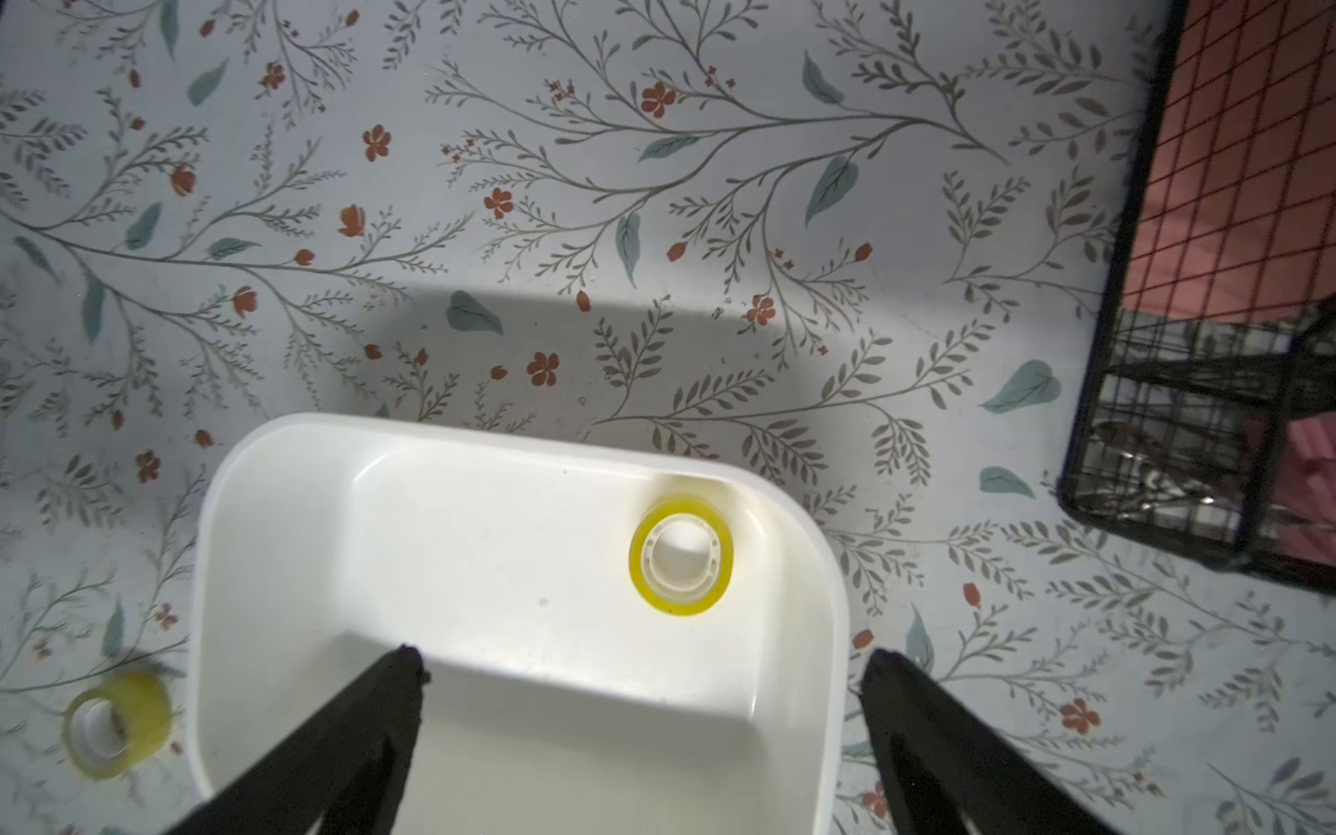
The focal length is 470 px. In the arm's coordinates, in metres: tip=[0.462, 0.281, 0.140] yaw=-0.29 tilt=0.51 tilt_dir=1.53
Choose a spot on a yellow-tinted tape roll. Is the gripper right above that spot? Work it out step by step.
Yellow-tinted tape roll: pixel (675, 506)
Where the gripper would land: (687, 537)
Offset right in the picture: about -0.006 m
Offset up in the picture: about 0.015 m
Picture right, in the arm's axes = (cos(yaw), sin(yaw)) = (cos(-0.29), sin(-0.29)) = (0.958, -0.286)
Picture up, in the arm's axes = (-sin(yaw), cos(yaw)) = (0.286, 0.958)
Move = offset right * picture right + offset up * picture up = -0.006 * (0.958, -0.286) + 0.015 * (0.286, 0.958) = (-0.001, 0.016) m
New position = tip + move = (0.462, 0.281) + (-0.001, 0.016) = (0.461, 0.297) m
Distance to move = sqrt((-0.001)^2 + 0.016^2) = 0.016 m
Lined up (within 0.02 m)? 0.016 < 0.02, so yes
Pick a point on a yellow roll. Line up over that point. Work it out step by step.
Yellow roll: pixel (118, 717)
Where the gripper would land: (687, 537)
Offset right in the picture: about -0.303 m
Offset up in the picture: about -0.102 m
Picture right, in the arm's axes = (cos(yaw), sin(yaw)) = (cos(-0.29), sin(-0.29)) = (0.958, -0.286)
Picture up, in the arm's axes = (-sin(yaw), cos(yaw)) = (0.286, 0.958)
Move = offset right * picture right + offset up * picture up = -0.303 * (0.958, -0.286) + (-0.102) * (0.286, 0.958) = (-0.319, -0.011) m
New position = tip + move = (0.462, 0.281) + (-0.319, -0.011) = (0.143, 0.270) m
Distance to move = sqrt((-0.319)^2 + (-0.011)^2) = 0.319 m
Already lined up (within 0.02 m)? 0.319 >= 0.02, so no
